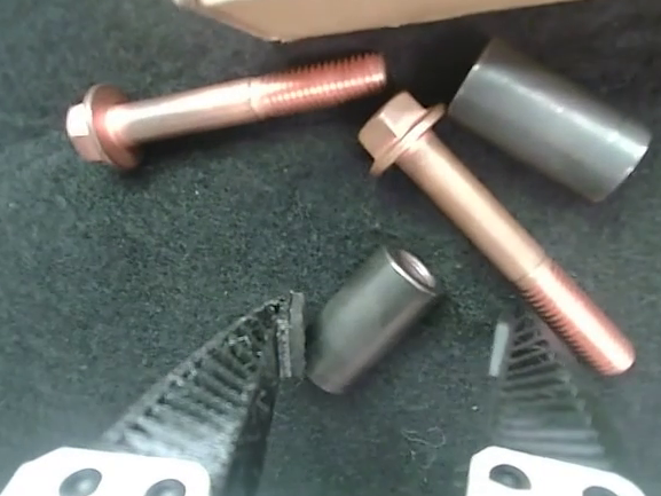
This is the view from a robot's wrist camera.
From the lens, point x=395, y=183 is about 130 millimetres away.
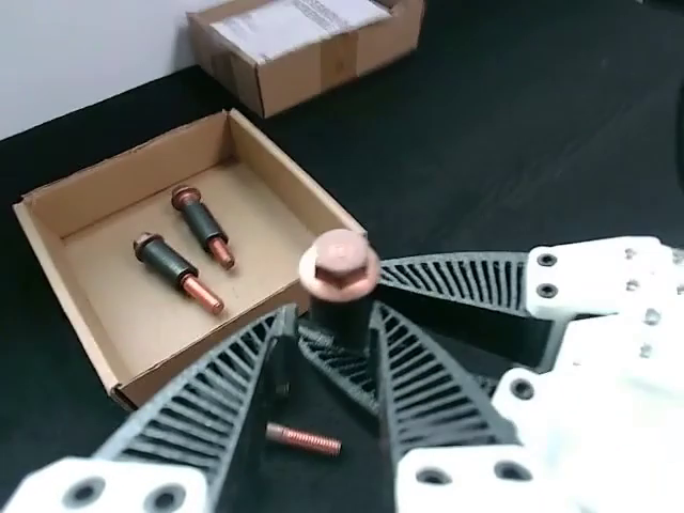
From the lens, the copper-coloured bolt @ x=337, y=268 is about 111 millimetres away.
